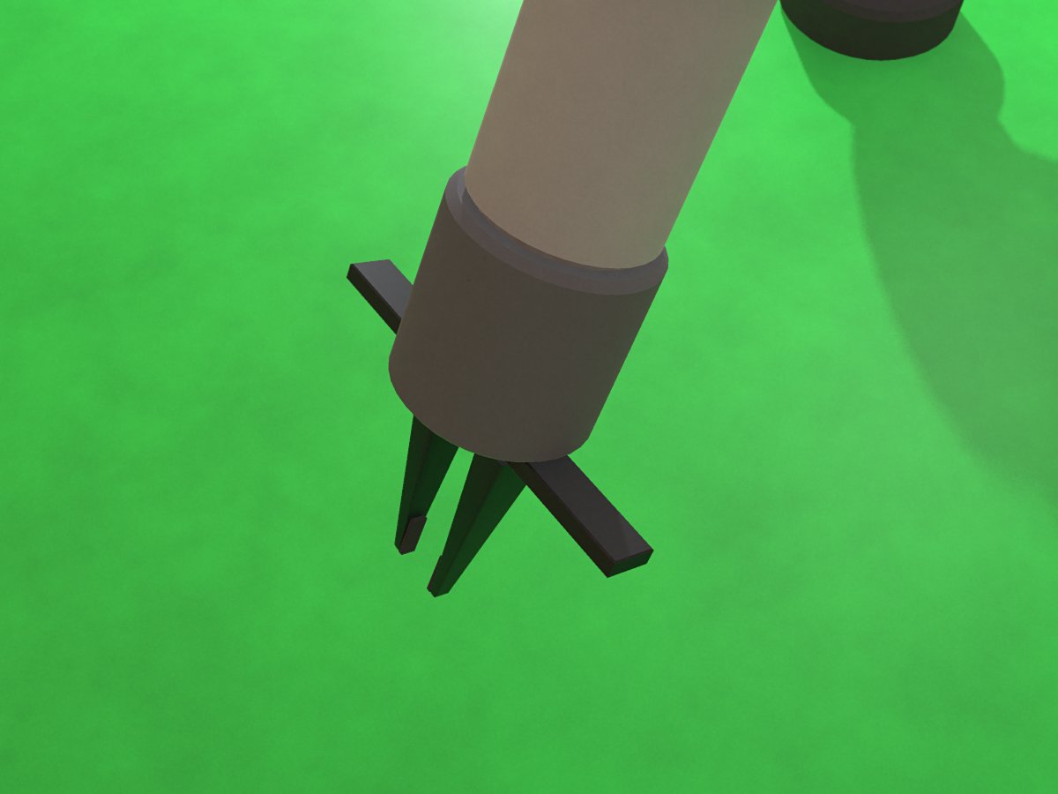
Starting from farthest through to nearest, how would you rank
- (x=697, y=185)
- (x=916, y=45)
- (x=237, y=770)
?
(x=916, y=45) → (x=697, y=185) → (x=237, y=770)

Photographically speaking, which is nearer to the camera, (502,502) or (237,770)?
(502,502)

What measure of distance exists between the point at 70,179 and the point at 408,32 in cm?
21.0

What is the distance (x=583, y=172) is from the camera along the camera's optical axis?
0.282m

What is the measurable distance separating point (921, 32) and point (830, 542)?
0.328 meters

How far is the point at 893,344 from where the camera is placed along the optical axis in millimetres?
627

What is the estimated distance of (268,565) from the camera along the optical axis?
548mm

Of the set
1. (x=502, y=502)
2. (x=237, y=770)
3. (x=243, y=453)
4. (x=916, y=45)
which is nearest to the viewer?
(x=502, y=502)

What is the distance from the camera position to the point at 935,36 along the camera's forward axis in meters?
0.736

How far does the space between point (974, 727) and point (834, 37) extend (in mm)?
403

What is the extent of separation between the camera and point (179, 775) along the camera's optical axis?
497 mm

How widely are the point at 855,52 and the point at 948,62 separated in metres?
0.057

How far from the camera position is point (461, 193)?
310 mm

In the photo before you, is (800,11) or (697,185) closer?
(697,185)

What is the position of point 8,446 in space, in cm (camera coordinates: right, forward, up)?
(-23.5, 57.7, -2.2)

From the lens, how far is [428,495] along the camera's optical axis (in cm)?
38.4

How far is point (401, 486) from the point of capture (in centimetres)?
57.2

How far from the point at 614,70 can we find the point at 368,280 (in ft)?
0.426

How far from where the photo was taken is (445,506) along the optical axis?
0.567 m

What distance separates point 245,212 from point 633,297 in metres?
0.401

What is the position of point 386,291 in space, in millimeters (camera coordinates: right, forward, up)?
(-42, 374, 31)

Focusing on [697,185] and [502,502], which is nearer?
[502,502]

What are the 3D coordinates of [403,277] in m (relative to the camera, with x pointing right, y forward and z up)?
(-0.038, 0.383, 0.036)
